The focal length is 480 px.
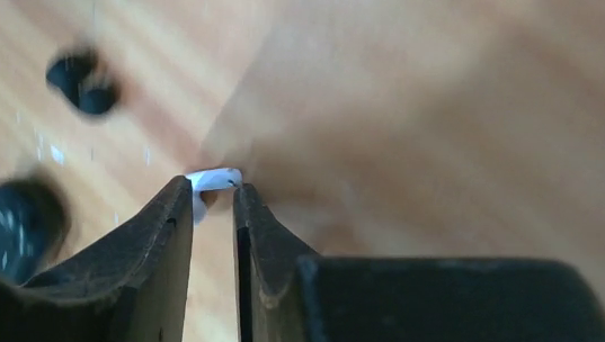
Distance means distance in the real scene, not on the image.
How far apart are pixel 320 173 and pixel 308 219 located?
0.054 ft

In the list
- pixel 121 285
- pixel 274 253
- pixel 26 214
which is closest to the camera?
pixel 121 285

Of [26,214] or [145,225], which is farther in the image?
[26,214]

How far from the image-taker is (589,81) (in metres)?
0.102

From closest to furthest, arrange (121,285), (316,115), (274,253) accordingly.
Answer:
(121,285) < (274,253) < (316,115)

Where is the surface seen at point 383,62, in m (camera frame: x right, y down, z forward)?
(0.019, -0.026, 0.117)

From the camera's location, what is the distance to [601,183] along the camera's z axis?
0.110 metres

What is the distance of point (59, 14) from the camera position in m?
0.158

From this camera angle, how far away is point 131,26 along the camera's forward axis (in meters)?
0.147

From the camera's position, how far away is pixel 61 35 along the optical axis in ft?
0.533

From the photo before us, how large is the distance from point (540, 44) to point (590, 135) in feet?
0.070

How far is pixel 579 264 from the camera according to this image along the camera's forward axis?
11.9cm

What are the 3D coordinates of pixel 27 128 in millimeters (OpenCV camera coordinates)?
(-120, -18, 196)

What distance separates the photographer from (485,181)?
0.120 meters

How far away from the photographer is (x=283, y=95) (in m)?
0.133

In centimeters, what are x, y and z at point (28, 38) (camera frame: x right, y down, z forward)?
(-10.6, -5.1, 17.1)

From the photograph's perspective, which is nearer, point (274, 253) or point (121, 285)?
point (121, 285)

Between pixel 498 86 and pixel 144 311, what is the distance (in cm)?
8.5

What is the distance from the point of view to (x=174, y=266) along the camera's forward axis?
0.379ft

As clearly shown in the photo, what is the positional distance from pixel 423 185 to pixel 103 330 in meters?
0.091

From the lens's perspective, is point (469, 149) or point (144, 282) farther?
point (469, 149)

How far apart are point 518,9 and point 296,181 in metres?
0.071

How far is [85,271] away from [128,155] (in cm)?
10.3
